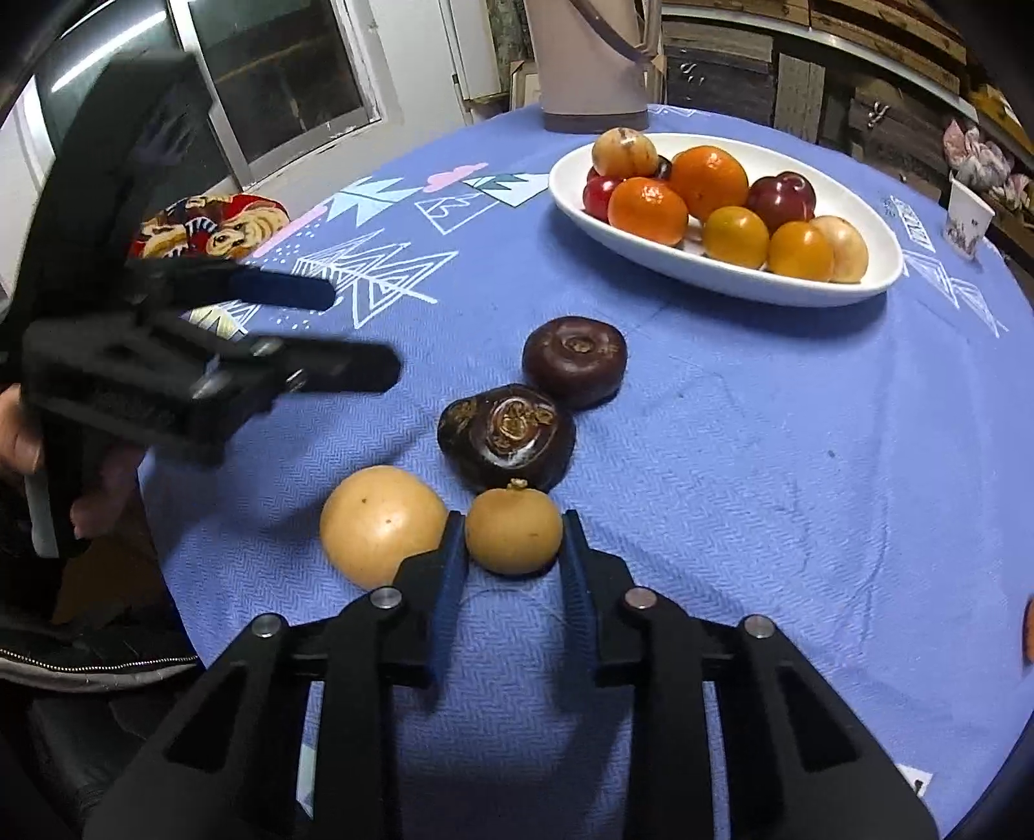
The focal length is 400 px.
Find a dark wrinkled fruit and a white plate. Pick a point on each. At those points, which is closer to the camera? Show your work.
Dark wrinkled fruit: pixel (497, 435), depth ≈ 13.0 cm
White plate: pixel (684, 263), depth ≈ 15.7 cm
Comparison: 13.0 < 15.7
Closer: dark wrinkled fruit
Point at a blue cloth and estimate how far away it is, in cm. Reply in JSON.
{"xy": [831, 473], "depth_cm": 11.7}
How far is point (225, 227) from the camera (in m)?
0.565
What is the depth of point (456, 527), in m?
0.114
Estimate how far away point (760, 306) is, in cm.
17.5
